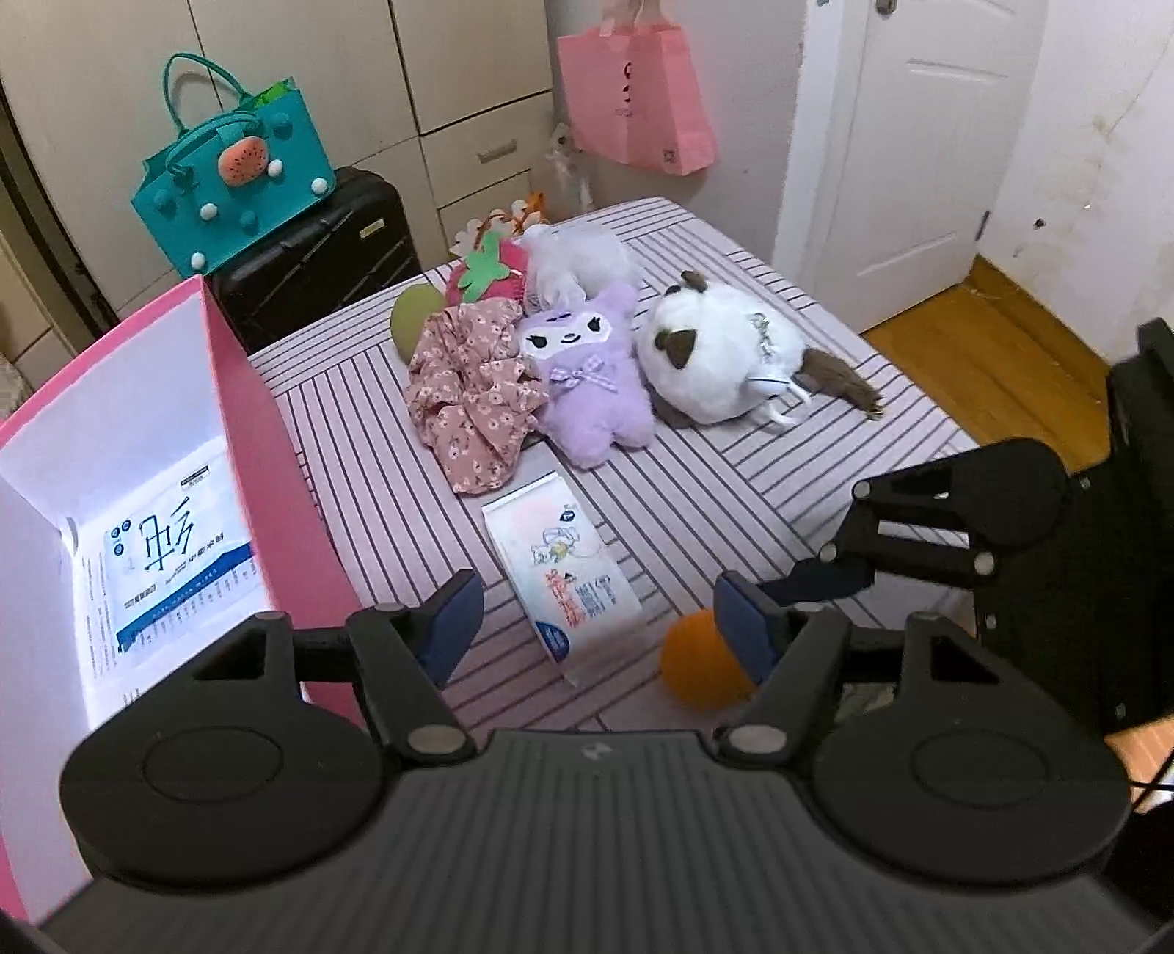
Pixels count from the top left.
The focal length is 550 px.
Drag the black suitcase at (323,257) horizontally toward the nearest side edge of the frame. Which of its sides is at the front, left or right?
[1] right
[2] left
Answer: [2] left
Trading the positions of the white tissue pack at (566,580) and the blue-white pack at (177,573), which of them, the blue-white pack at (177,573) or the white tissue pack at (566,580), moves to the left?
[1] the blue-white pack
[2] the white tissue pack
Answer: [2] the white tissue pack
For the slowest grab of the black suitcase at (323,257), should the gripper parked at the right or left edge of the picture be used?
[1] right
[2] left
Answer: [1] right
Which side of the strawberry plush would I tap, right or left as seen in the image, to move it closer to the blue-white pack at (177,573)?
[1] right
[2] left
Answer: [1] right
